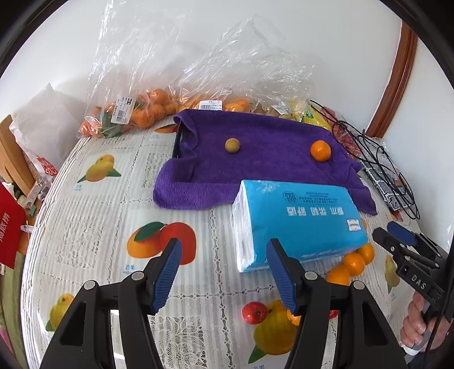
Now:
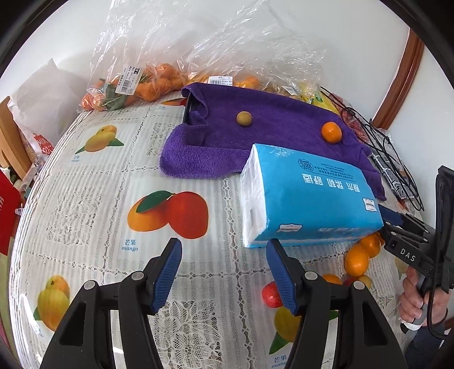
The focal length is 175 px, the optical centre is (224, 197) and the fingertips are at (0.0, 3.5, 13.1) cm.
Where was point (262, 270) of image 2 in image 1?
[243, 292]
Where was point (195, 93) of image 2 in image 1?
[185, 121]
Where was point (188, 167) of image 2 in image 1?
[177, 201]
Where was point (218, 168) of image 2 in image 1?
[204, 201]
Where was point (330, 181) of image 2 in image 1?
[313, 209]
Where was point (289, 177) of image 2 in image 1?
[274, 212]
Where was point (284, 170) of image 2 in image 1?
[269, 206]
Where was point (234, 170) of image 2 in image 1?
[220, 202]
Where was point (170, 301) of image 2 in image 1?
[164, 317]
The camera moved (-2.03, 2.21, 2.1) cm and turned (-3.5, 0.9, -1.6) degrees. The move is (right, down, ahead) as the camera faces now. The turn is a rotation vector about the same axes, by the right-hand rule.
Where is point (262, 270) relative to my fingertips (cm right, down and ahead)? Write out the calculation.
In image 1: (243, 292)
Lens distortion: significant, but it mostly cancels in the depth
Corrected for the turn = (243, 292) rotated by (3.5, -0.9, 1.6) degrees = (237, 279)
Disparity in x = 237 - 262 = -25 px
Pixels from centre = 237 - 224 = 13 px
Depth = (focal length × move right - pixels from centre × move ahead) / disparity = (175 × (-2.03) - 13 × 2.1) / (-25) = (-355.25 - 27.3) / (-25) = -382.55 / (-25) = 15.3 cm
Right of the camera ≈ 3.5 cm
Down from the camera ≈ 7.0 cm
Offset = (right, down, depth) - fingertips = (3.5, 7.0, 15.3) - (0.0, 3.5, 13.1) = (3.5, 3.5, 2.2) cm
Between the fingers? no
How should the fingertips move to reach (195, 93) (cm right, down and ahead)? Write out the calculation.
In image 1: (185, 121)
Lens distortion: too large to triangulate
Depth by eye ≈ 26.0 cm
Right of the camera ≈ -5.1 cm
Down from the camera ≈ -17.9 cm
Offset = (right, down, depth) - fingertips = (-5.1, -17.9, 26.0) - (0.0, 3.5, 13.1) = (-5.1, -21.4, 12.9) cm
Between the fingers? no
